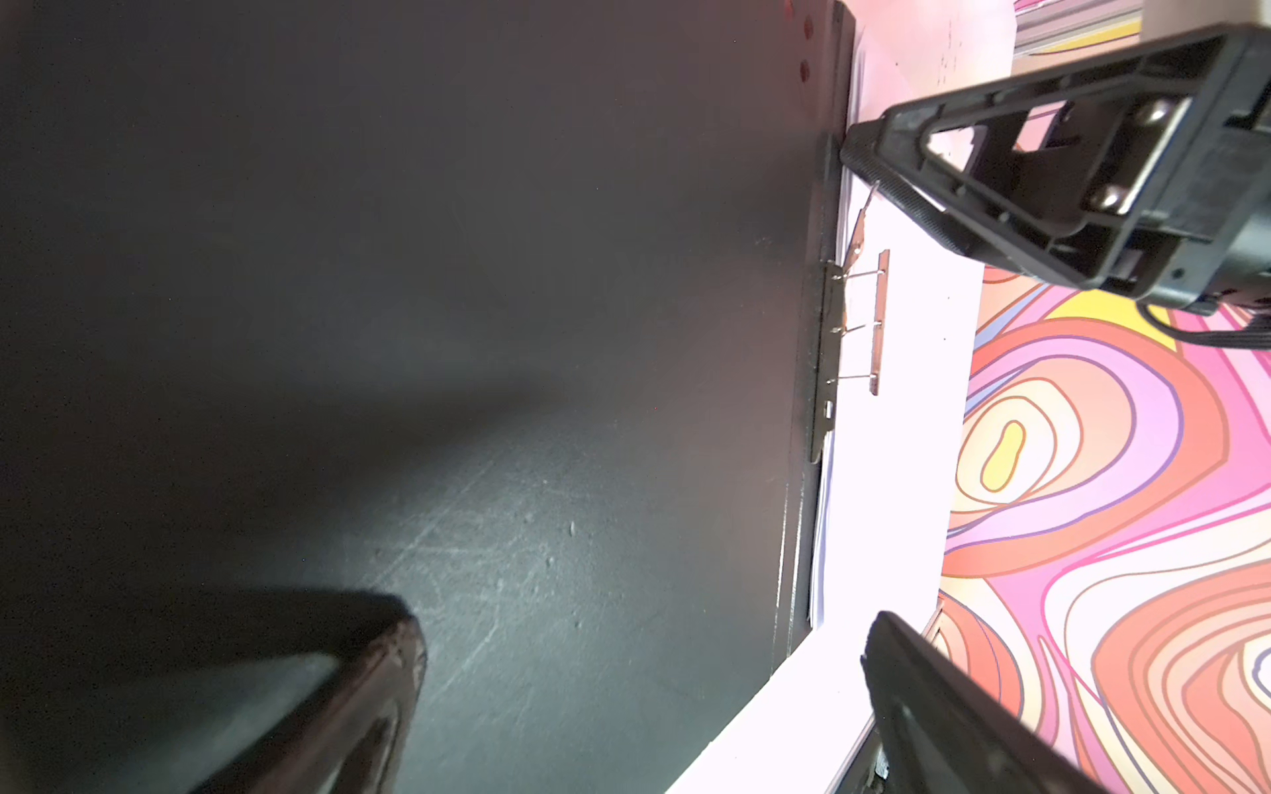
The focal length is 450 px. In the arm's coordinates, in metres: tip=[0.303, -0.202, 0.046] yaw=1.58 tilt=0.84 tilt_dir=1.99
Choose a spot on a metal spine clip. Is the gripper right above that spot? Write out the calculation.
Metal spine clip: at (862, 322)
Where the gripper would land: (535, 574)
Offset right in the picture ~ 0.230 m
Offset up in the picture ~ 0.059 m
Picture right, in the arm's axes = (cos(yaw), sin(yaw)) = (cos(1.58), sin(1.58)) = (-0.009, 1.000)
Picture up, in the arm's axes = (-sin(yaw), cos(yaw)) = (-1.000, -0.009)
Move = offset right * picture right + offset up * picture up = 0.230 * (-0.009, 1.000) + 0.059 * (-1.000, -0.009) = (-0.061, 0.229) m
Goal = tip + move = (0.303, -0.202) + (-0.061, 0.229) = (0.242, 0.027) m
Distance to move = sqrt((-0.061)**2 + 0.229**2) = 0.237 m
Lined up (within 0.02 m)? 0.237 >= 0.02, so no
